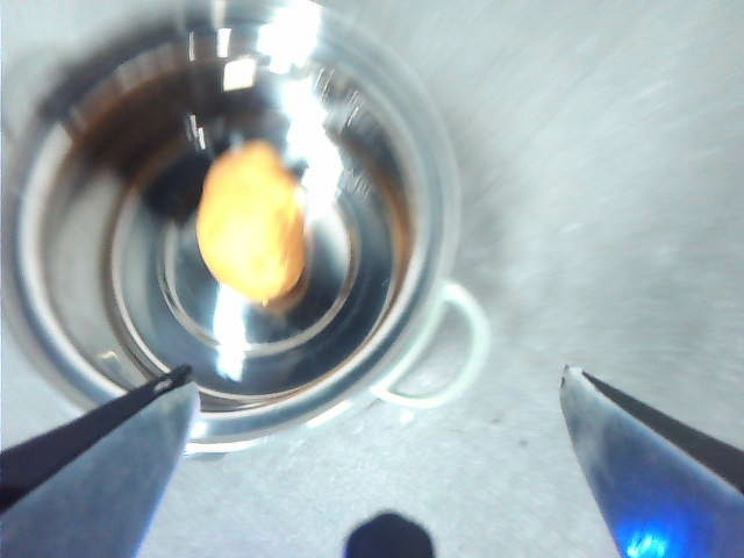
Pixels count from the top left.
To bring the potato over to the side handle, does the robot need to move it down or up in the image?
down
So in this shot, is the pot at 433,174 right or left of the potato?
right
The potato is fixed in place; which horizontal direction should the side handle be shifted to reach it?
left
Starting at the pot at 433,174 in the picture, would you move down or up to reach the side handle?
down
